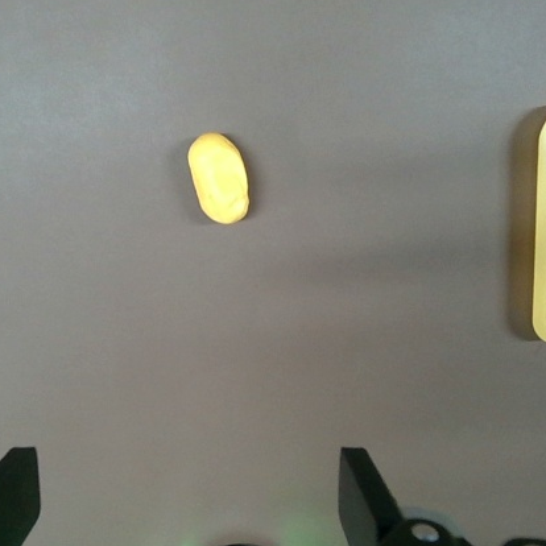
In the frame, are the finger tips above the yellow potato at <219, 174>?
No
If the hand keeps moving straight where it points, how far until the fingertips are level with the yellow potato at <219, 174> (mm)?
Approximately 356mm
